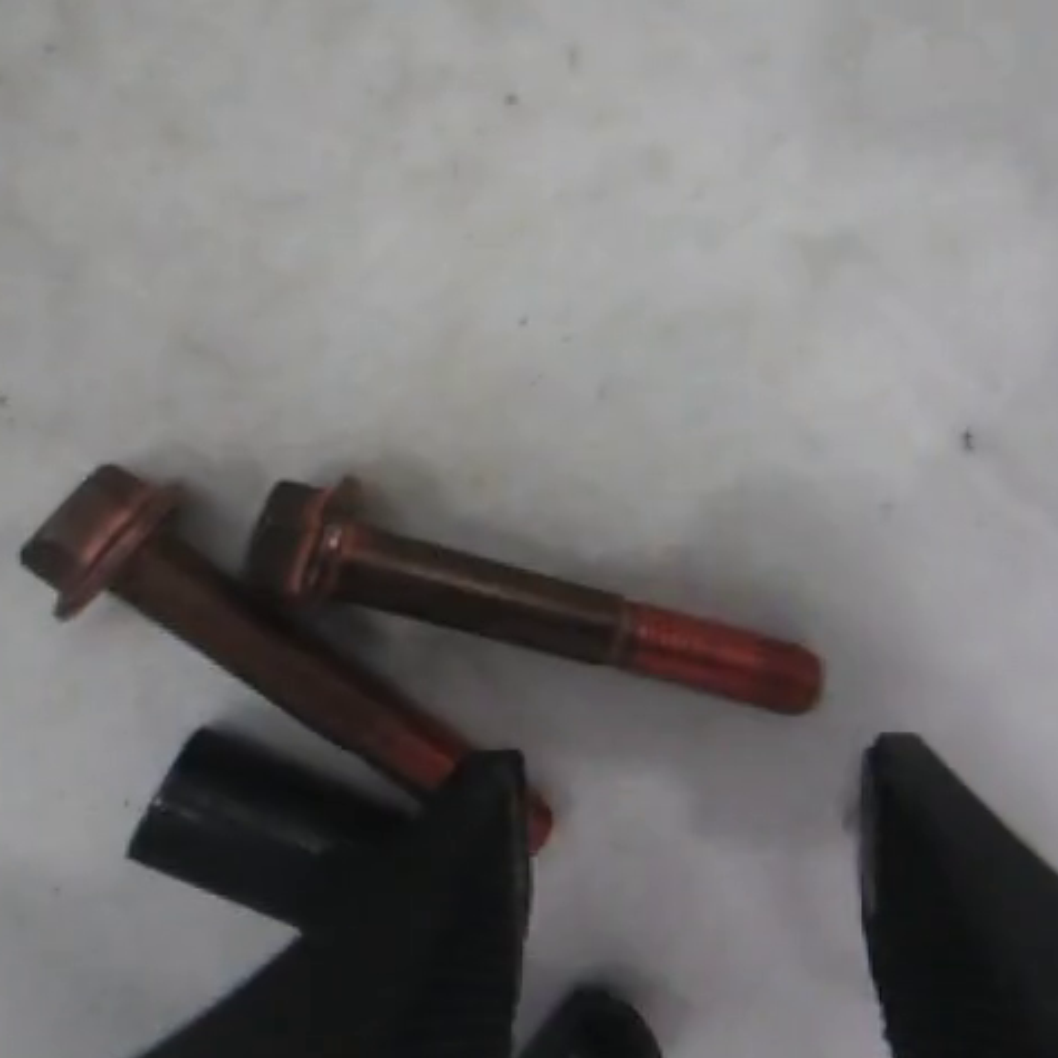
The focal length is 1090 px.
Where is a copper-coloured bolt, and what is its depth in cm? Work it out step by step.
Pixel: (311, 547)
Endpoints: (257, 525), (812, 652)
Size in pixels = sqrt((812 - 257)^2 + (652 - 525)^2) = 569 px
True size ≈ 7.1 cm
Depth = focal length * true size / size in pixels = 1090 * 7.1 / 569 = 13.6 cm
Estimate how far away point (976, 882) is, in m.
0.086
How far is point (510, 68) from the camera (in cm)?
12.4
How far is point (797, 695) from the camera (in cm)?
14.5
